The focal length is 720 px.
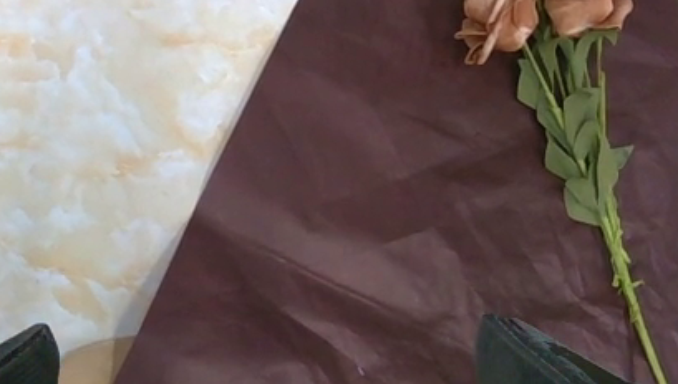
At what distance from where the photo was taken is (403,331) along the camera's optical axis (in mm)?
375

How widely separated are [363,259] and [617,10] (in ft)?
0.64

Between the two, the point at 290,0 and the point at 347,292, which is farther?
the point at 290,0

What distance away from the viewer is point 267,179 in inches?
14.76

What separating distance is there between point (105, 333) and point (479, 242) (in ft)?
0.68

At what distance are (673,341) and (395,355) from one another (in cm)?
17.3

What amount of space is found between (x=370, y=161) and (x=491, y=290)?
0.10 m

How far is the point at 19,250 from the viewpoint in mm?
331

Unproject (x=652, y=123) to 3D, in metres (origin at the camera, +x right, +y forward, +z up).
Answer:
(0.188, 0.455, 0.041)

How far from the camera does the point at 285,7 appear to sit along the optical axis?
0.41 metres

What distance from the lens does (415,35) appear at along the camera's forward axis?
1.390 ft

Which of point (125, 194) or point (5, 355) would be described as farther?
point (125, 194)

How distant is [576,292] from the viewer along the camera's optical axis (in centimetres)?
41.4

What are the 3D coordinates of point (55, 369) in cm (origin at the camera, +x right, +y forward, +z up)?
(-5.9, 14.2, -3.7)

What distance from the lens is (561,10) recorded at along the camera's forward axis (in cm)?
41.1

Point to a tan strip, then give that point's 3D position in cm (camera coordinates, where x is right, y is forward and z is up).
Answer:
(78,374), at (-12.3, 32.4, -8.7)

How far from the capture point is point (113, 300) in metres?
0.34
